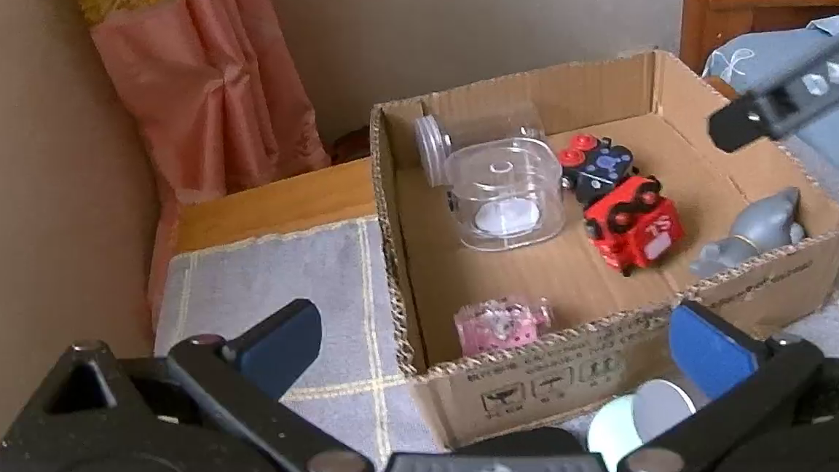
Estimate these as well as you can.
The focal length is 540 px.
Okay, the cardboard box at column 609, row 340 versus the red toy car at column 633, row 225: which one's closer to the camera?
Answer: cardboard box
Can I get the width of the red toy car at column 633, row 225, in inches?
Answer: 2.1
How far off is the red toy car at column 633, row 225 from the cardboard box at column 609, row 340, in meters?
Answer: 0.093
